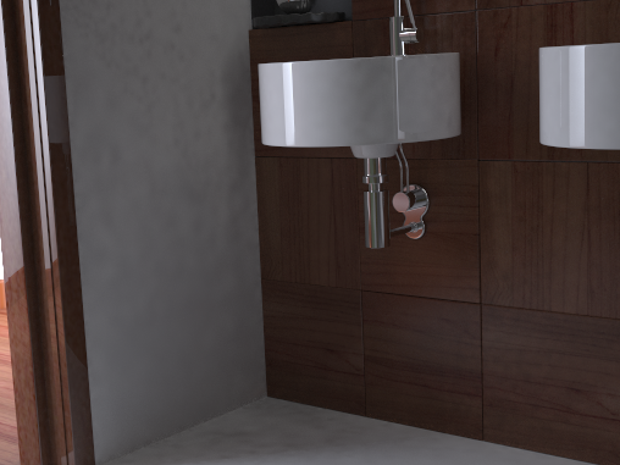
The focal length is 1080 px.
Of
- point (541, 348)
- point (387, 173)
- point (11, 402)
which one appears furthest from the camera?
point (11, 402)

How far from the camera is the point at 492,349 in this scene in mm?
2429

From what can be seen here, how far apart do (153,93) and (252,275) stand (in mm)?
573

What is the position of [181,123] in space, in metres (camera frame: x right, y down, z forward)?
(-0.30, -0.26, 2.54)

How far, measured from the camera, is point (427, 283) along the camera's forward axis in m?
2.50

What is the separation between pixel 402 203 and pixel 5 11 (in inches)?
37.5

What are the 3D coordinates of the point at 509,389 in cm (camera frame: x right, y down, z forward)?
(43, 35, 242)

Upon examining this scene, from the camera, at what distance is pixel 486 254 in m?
2.40

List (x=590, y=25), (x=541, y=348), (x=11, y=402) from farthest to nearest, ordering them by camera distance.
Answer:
(x=11, y=402), (x=541, y=348), (x=590, y=25)

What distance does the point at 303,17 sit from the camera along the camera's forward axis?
98.6 inches

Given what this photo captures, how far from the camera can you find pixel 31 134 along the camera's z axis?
225 centimetres

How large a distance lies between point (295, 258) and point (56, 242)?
69 centimetres

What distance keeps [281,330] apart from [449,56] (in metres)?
0.93

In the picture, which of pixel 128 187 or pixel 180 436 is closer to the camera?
pixel 128 187

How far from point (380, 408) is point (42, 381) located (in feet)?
2.69

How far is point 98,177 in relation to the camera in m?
2.34

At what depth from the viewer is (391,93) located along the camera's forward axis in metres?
2.09

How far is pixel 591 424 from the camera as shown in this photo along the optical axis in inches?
91.1

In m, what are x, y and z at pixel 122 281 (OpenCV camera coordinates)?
(-0.42, 0.11, 2.41)

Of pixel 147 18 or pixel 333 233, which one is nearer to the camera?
pixel 147 18

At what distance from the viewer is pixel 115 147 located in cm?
237

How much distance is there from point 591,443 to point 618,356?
0.67ft

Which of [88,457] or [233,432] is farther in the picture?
[233,432]
